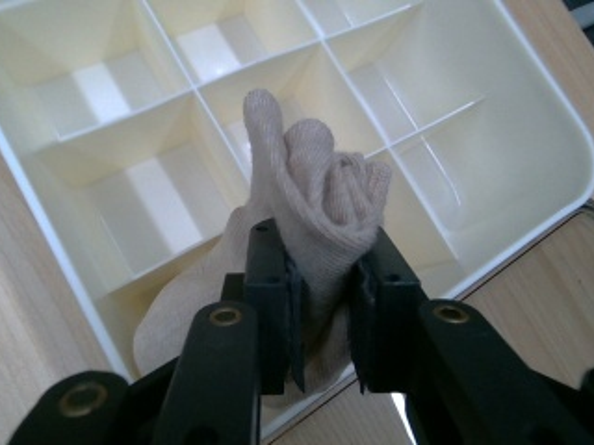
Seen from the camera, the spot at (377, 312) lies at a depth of 3 inches.
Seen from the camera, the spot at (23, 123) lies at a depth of 6 inches.
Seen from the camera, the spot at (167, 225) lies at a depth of 8 inches.
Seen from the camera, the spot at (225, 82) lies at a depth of 7 inches.
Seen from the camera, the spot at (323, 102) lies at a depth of 8 inches.
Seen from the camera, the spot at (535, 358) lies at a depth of 9 inches.
